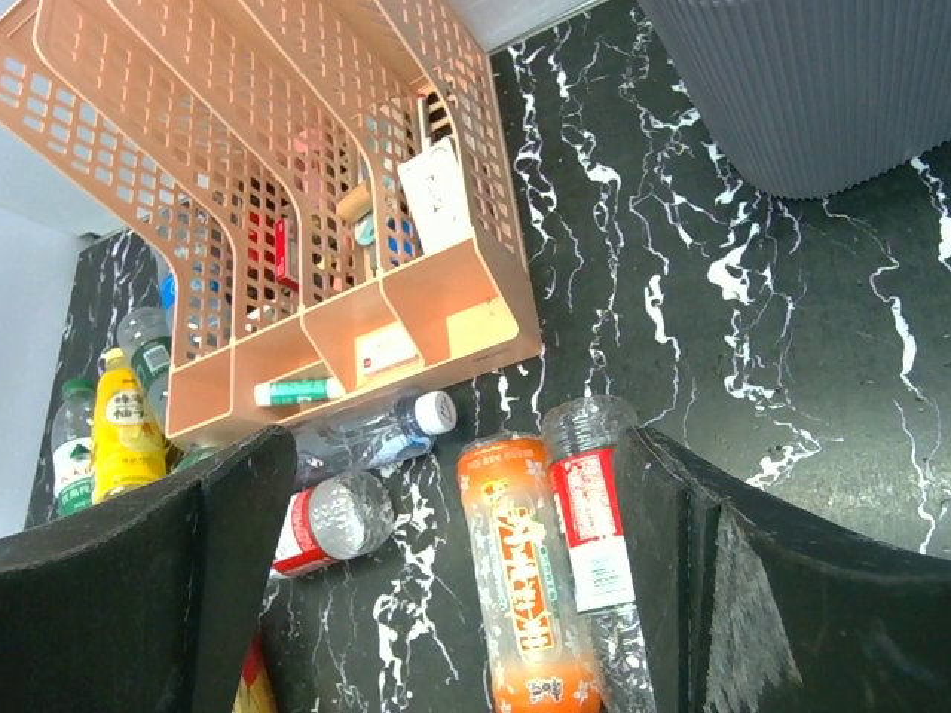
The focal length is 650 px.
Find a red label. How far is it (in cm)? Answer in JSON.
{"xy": [581, 474], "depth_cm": 38.4}
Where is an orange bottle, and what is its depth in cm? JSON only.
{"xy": [541, 657], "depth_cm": 37.0}
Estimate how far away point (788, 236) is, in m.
0.425
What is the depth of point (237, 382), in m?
0.535
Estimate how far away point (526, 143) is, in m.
0.563
